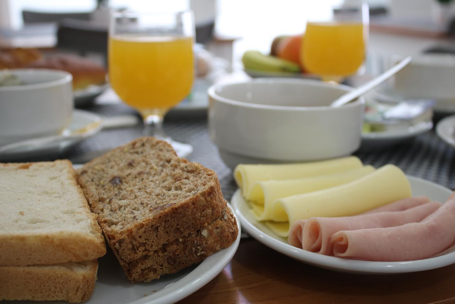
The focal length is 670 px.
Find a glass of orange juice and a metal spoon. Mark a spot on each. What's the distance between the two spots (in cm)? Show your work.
Glass of orange juice: pixel (152, 64), depth ≈ 64.7 cm
Metal spoon: pixel (370, 83), depth ≈ 59.7 cm
Offset across the image ≈ 20.3 cm
Depth offset = 64.7 - 59.7 = 5.0 cm
Distance = √(offset across the image² + depth offset²) = √(20.3² + 5.0²) = 20.9 cm
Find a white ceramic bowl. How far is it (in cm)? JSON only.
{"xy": [282, 121], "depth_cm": 53.1}
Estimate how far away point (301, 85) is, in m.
0.614
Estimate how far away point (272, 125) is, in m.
0.533
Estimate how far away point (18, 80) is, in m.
0.643
